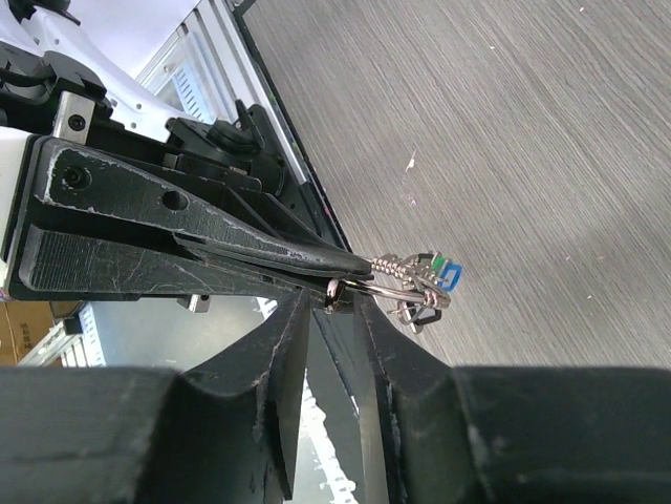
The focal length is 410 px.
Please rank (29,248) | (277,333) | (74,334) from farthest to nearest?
(74,334) > (29,248) > (277,333)

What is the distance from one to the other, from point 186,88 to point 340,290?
1.794ft

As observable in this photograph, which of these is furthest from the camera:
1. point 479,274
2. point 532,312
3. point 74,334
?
point 74,334

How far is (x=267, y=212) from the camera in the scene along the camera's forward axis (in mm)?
190

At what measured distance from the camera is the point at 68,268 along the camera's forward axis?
14.3 cm

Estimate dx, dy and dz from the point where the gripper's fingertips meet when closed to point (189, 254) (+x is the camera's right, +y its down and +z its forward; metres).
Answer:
(-0.055, -0.017, 0.012)

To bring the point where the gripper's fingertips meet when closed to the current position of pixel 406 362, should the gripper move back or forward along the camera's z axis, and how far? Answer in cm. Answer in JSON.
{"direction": "back", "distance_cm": 6.8}

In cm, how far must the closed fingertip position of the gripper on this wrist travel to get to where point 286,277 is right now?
2.3

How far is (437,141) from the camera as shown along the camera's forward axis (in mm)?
398

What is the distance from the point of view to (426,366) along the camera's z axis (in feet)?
0.260

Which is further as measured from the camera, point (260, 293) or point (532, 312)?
point (532, 312)

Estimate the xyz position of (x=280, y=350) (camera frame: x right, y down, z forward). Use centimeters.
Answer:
(-1.2, 2.1, 8.9)

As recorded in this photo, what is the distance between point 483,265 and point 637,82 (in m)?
0.185

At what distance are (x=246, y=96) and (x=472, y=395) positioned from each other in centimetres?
55.1

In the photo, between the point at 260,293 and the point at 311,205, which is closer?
the point at 260,293

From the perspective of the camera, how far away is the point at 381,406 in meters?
0.062

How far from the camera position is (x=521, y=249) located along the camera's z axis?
0.354 metres

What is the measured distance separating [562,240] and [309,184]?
26.6 cm

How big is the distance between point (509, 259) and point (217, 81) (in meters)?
0.442

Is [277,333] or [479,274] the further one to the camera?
[479,274]

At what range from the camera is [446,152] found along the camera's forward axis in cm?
39.3

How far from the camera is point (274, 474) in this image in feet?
0.247

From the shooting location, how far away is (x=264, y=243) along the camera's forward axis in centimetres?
15.8

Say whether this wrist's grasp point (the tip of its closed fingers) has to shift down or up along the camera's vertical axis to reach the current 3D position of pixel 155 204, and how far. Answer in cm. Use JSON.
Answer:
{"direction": "up", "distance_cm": 3.5}

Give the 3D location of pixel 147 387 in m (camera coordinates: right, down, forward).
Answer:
(-0.015, 0.011, 0.033)

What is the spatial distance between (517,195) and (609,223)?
2.88 inches

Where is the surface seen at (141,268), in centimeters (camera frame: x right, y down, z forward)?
(-7.4, 0.6, 15.3)
